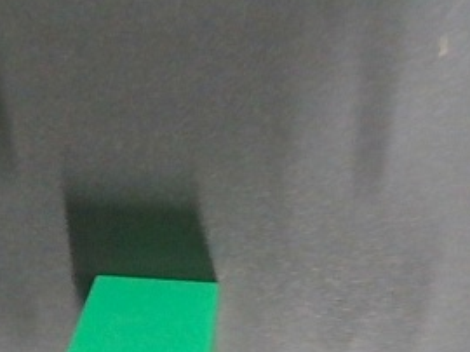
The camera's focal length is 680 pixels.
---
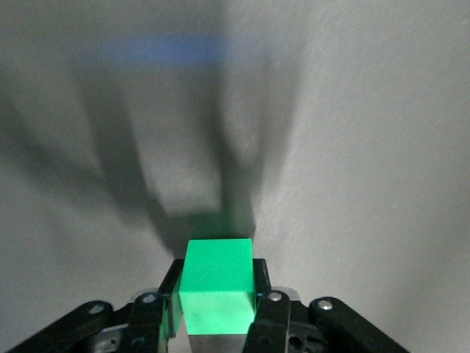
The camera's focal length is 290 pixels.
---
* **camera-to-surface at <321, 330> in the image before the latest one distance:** 19.5cm
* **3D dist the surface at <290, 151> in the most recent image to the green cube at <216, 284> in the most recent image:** 7.1cm
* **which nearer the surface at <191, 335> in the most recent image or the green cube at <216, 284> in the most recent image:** The green cube at <216, 284> in the most recent image
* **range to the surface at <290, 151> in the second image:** 13.4cm
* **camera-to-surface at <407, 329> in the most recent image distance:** 23.9cm
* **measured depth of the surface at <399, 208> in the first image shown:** 17.4cm
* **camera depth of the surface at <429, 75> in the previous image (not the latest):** 15.7cm
